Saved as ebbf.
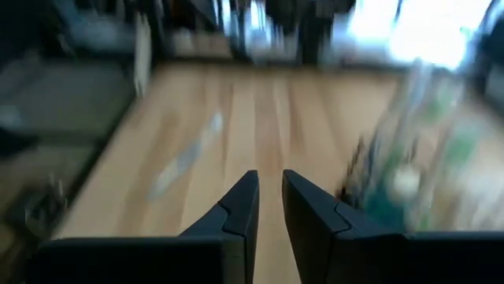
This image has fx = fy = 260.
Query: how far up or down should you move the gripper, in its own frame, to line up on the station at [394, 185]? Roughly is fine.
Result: It's 7 cm down.
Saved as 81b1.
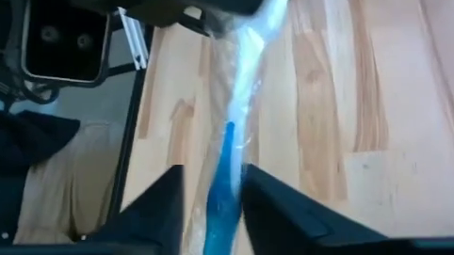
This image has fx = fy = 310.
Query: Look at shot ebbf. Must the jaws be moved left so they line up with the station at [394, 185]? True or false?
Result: False.
